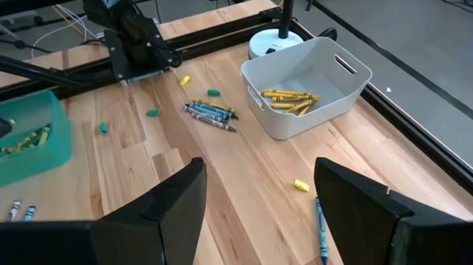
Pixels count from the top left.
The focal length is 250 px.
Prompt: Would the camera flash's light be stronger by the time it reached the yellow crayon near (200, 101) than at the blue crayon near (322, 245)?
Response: No

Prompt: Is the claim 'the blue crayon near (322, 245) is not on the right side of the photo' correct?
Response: No

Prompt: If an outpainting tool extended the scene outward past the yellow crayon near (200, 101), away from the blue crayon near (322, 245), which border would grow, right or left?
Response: Left

